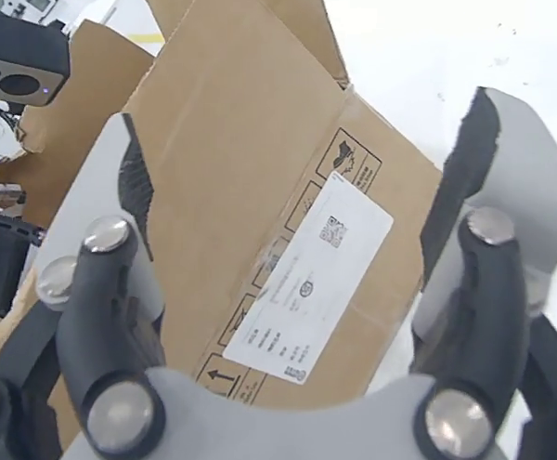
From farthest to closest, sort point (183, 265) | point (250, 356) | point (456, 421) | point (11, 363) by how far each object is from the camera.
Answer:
point (250, 356) → point (183, 265) → point (11, 363) → point (456, 421)

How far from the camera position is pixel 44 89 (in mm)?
223

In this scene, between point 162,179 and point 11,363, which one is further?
point 162,179

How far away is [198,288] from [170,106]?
102 mm

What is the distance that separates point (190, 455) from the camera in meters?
0.062

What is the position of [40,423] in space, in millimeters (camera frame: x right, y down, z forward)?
(-38, 30, 81)

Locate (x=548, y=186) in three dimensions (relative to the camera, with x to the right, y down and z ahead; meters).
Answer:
(0.049, -0.007, 0.080)

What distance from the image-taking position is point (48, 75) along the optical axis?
213 mm

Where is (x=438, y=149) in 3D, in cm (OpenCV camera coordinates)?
(14.4, -7.1, 40.1)

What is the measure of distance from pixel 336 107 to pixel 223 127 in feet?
0.247

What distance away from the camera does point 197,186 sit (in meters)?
0.237

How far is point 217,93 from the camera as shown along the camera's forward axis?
22.2 cm

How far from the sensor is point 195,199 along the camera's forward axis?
239mm

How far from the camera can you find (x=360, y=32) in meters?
0.554

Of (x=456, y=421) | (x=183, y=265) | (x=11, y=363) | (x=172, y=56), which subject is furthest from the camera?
(x=183, y=265)

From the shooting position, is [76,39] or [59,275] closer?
[59,275]

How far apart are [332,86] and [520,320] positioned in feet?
0.698

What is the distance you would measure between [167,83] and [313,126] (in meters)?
0.092

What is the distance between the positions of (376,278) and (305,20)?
0.185 meters

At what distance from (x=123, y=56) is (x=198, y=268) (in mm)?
306

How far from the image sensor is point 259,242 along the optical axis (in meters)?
0.269

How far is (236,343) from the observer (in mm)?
287

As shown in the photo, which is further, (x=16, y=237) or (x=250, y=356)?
(x=250, y=356)
